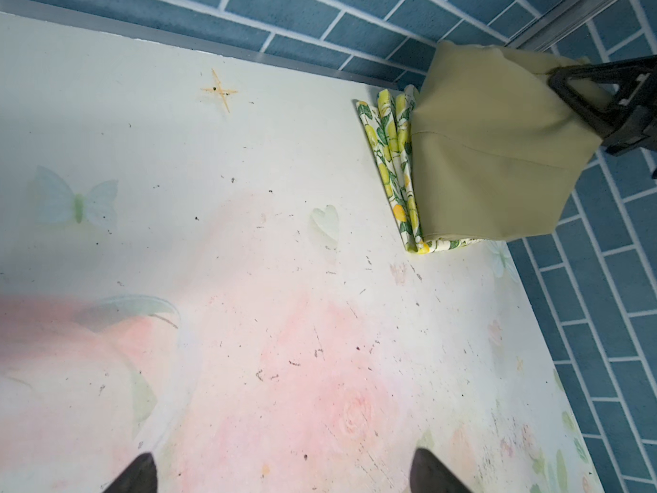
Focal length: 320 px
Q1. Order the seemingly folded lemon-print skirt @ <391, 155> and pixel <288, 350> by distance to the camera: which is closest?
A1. pixel <288, 350>

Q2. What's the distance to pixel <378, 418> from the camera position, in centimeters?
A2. 27.9 cm

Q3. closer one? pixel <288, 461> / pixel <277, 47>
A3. pixel <288, 461>

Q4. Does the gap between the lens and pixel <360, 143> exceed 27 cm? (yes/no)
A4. yes

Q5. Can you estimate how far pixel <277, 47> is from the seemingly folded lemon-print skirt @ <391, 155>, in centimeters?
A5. 16.7 cm

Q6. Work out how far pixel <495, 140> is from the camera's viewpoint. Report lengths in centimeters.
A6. 38.6 cm

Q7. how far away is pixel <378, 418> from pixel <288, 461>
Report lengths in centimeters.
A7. 9.8 cm

